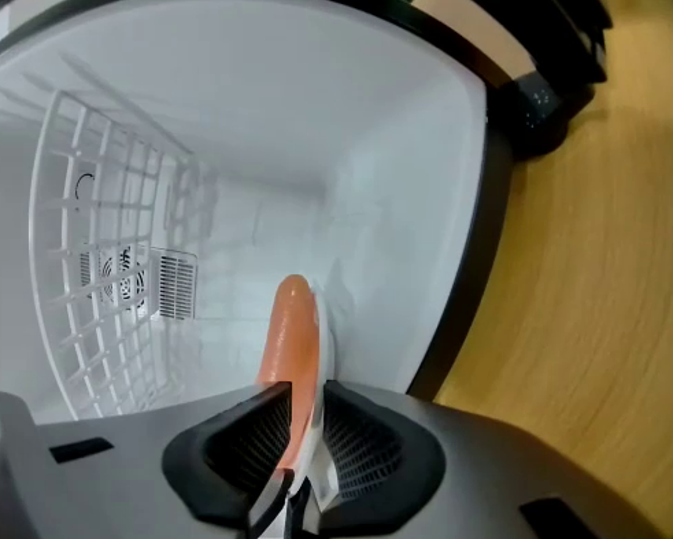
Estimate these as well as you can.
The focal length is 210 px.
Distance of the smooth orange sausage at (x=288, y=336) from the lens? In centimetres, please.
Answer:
11.5 centimetres
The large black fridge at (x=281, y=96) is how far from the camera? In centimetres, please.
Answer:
9.0 centimetres
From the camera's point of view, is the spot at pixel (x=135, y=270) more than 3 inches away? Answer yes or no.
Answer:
yes
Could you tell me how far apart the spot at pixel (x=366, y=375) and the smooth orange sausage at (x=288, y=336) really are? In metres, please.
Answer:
0.051 metres
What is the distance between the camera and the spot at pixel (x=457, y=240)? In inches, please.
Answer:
2.8 inches
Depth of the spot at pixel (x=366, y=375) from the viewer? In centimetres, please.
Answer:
11.1 centimetres
